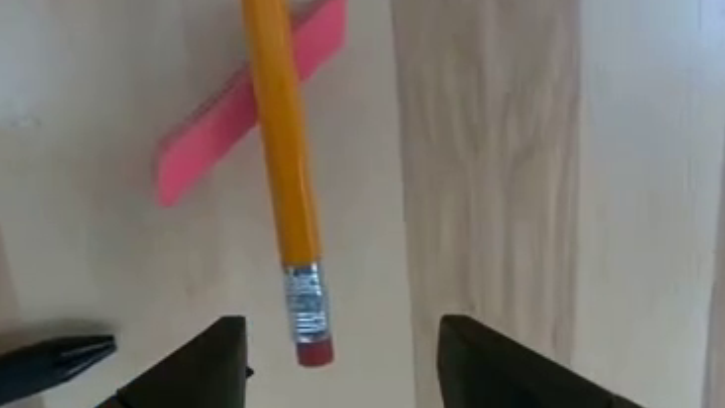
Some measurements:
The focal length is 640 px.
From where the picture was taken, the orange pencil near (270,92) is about 10.7 cm away.
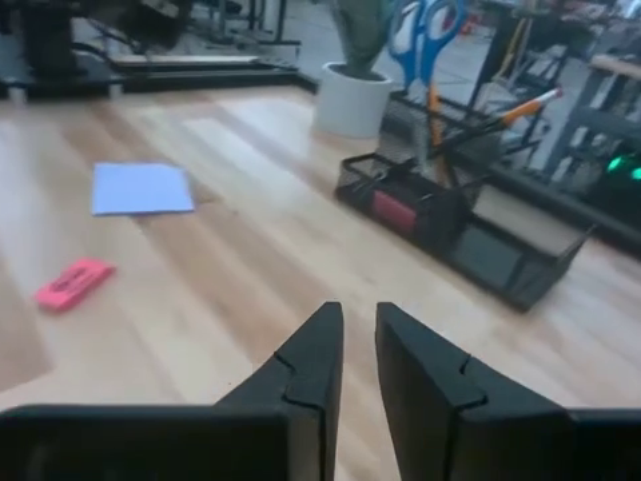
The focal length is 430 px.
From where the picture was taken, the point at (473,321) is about 31.1 cm away.
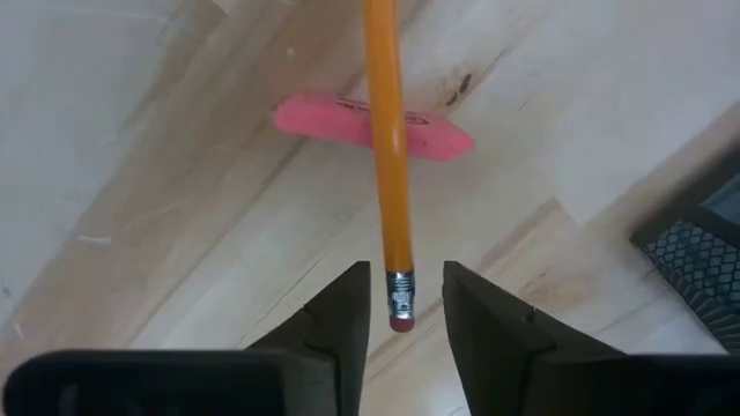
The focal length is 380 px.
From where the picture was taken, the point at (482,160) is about 11.9 cm away.
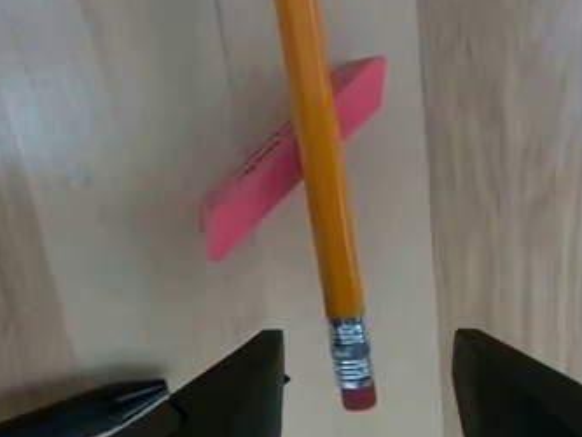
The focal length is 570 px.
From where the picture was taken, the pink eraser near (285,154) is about 10.8 cm away.
